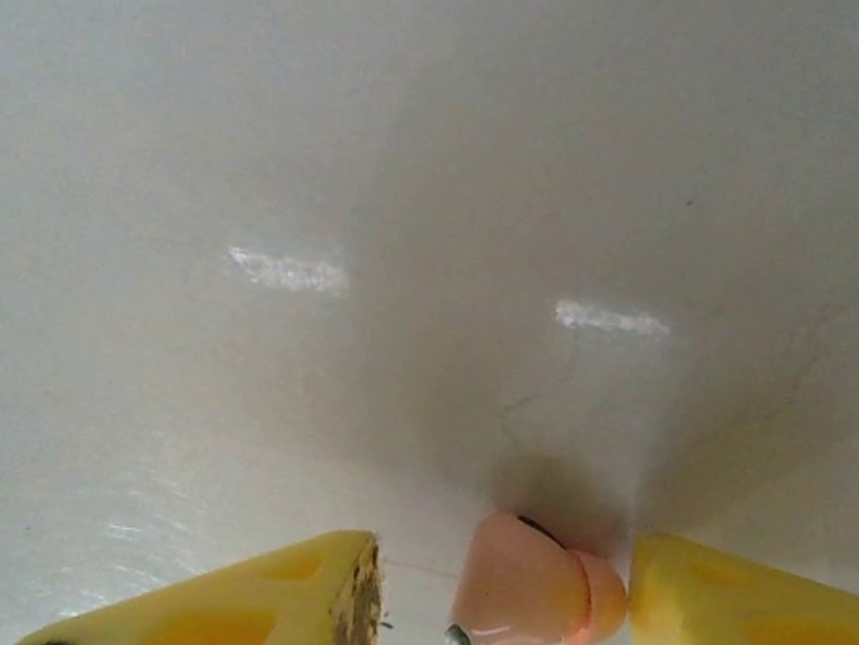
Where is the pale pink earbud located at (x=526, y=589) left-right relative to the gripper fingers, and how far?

0.003 metres right.

